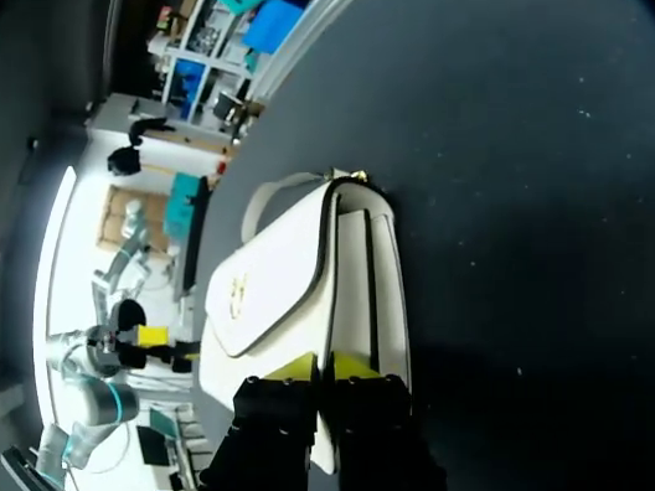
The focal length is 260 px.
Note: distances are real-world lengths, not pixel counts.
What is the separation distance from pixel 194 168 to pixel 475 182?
12.761 ft

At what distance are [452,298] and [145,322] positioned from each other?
48.2cm

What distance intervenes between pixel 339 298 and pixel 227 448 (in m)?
0.078

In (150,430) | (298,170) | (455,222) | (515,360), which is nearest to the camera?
(515,360)

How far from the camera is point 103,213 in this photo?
2.397 metres

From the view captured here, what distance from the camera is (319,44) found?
0.306m

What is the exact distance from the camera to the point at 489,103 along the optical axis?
9.5 cm

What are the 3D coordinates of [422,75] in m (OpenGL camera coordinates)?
(0.061, 0.109, -0.134)

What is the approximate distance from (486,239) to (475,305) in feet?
0.087

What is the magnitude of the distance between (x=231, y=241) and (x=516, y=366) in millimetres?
427

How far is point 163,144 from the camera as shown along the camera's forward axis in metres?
2.813

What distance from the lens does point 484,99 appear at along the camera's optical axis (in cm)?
9.8

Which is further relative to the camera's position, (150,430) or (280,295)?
(150,430)

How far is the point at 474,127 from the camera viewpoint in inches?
4.03

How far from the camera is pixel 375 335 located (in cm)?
10.6

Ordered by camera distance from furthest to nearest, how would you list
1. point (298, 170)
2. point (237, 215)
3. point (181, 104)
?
point (181, 104) > point (237, 215) > point (298, 170)

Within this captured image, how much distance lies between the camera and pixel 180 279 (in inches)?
52.45

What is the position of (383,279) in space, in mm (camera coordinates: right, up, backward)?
(27, -16, -122)

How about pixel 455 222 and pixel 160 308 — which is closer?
pixel 455 222

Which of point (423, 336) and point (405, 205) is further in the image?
point (405, 205)

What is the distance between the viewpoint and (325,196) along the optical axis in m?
0.123

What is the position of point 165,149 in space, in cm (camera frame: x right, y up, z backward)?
(-216.2, 131.2, -288.7)

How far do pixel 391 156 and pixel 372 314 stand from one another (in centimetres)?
9.2
